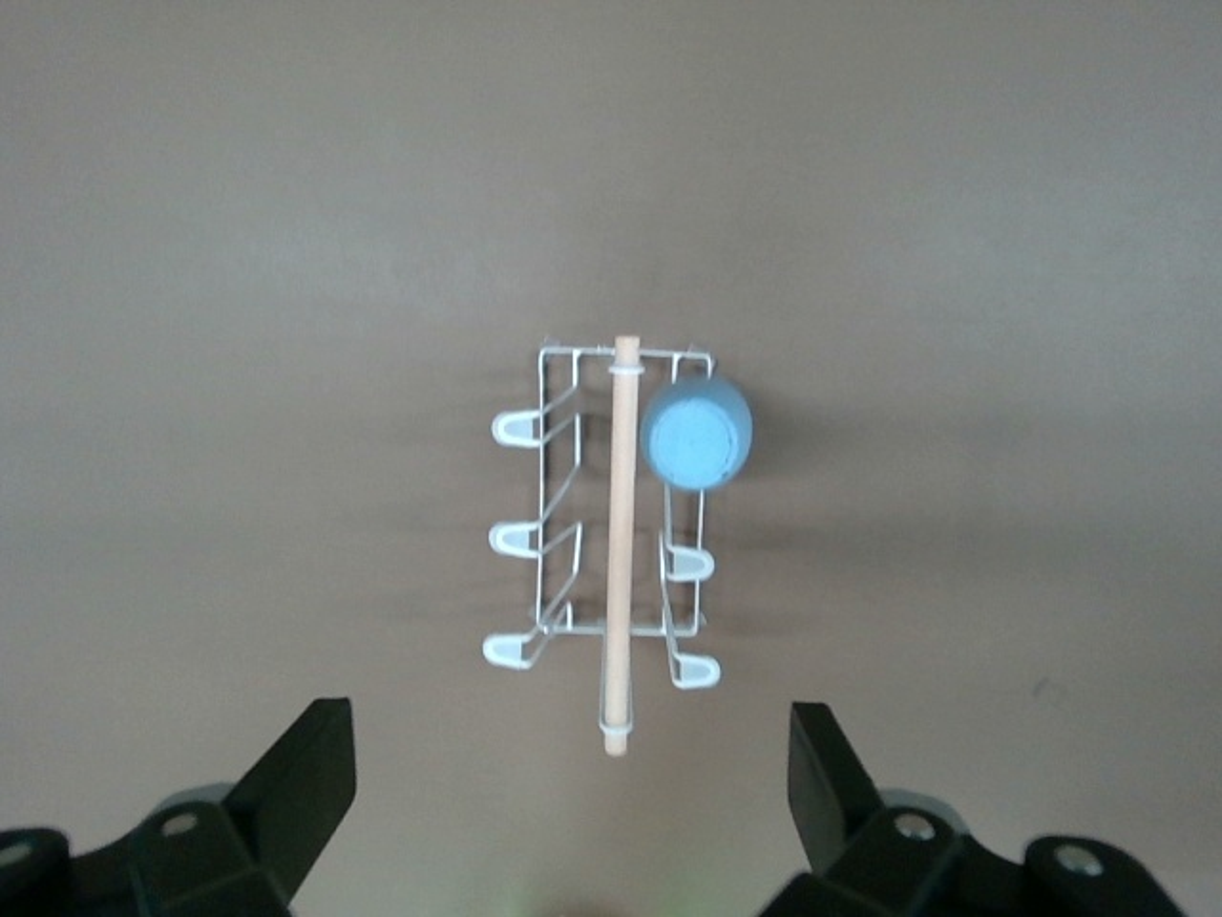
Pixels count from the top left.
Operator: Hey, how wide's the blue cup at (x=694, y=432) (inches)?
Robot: 2.6 in wide.
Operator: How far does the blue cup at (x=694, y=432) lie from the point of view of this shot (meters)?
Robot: Its depth is about 0.427 m.
